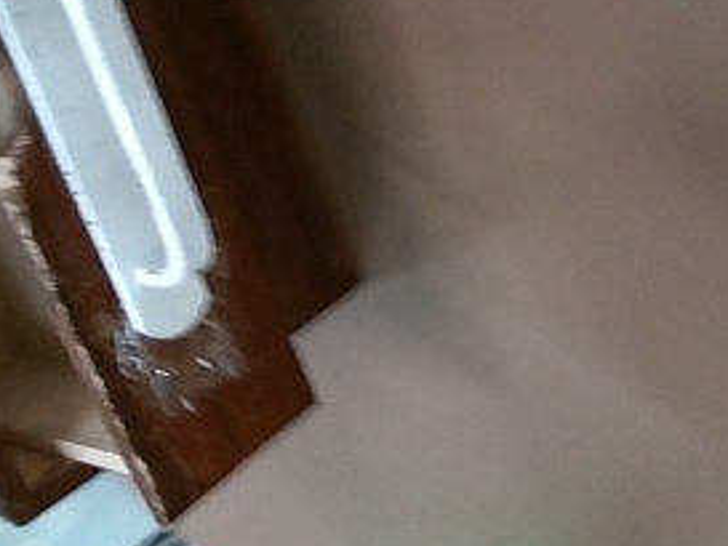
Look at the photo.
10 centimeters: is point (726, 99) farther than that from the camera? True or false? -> True
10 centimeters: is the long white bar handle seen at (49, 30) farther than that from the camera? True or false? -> True
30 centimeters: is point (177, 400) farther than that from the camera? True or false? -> True
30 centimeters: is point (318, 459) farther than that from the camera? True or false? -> True
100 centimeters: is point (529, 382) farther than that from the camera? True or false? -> False
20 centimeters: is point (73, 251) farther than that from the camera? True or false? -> True
